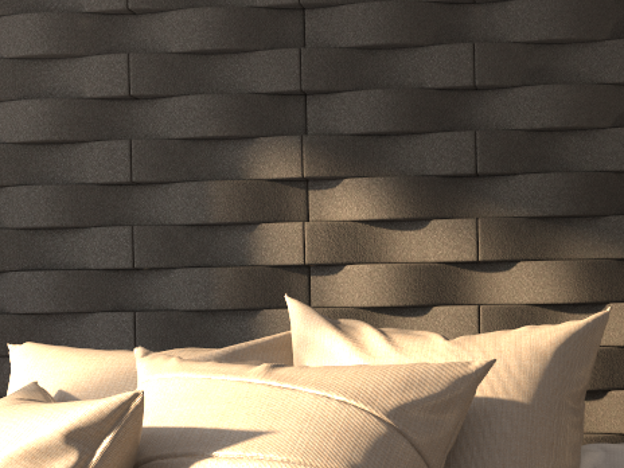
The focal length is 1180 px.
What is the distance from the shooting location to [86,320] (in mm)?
2894

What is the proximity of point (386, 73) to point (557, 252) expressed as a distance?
0.57m

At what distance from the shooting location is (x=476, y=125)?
8.95 feet

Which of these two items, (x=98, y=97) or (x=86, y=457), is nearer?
(x=86, y=457)

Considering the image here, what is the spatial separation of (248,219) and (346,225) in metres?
0.23

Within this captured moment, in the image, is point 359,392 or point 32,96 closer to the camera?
point 359,392

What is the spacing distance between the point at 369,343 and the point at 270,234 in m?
0.69

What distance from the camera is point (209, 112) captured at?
2821mm

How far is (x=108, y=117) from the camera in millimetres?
2912

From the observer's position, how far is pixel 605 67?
2.64 m

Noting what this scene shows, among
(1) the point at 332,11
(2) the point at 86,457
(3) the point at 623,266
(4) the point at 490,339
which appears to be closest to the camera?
(2) the point at 86,457

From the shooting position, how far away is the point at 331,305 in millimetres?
2776

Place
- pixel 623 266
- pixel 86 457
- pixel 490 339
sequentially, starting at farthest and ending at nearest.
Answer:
pixel 623 266 > pixel 490 339 > pixel 86 457

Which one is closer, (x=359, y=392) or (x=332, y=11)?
(x=359, y=392)

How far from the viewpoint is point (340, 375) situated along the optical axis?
6.19 feet

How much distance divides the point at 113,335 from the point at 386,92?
2.79 ft

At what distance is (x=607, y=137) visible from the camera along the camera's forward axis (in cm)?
264

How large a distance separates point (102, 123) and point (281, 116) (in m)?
0.42

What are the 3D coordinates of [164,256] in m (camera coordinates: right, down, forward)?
(-0.33, 0.05, 2.84)

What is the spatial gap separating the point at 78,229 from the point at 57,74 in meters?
0.37

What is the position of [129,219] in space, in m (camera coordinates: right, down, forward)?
(-0.42, -0.03, 2.90)

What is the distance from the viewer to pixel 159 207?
9.44 feet

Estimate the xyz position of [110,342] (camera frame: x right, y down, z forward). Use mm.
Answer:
(-459, 255, 2860)
